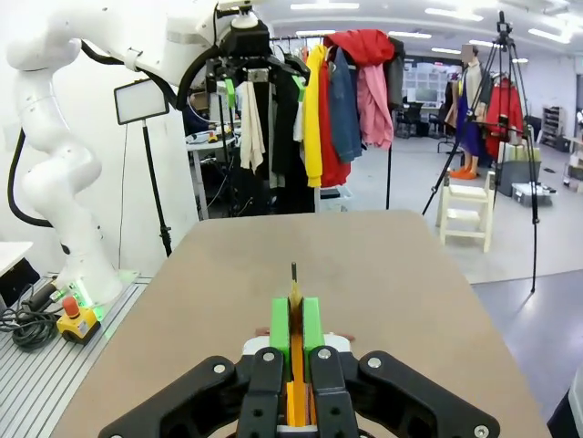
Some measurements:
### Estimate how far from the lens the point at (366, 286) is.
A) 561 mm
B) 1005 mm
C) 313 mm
A

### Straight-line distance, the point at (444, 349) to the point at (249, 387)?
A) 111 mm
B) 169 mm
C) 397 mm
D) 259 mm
C

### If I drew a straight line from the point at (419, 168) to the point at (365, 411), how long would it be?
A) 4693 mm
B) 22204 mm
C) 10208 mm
A

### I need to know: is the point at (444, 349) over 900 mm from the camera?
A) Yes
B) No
B

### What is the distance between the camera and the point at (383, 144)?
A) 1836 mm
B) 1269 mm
A

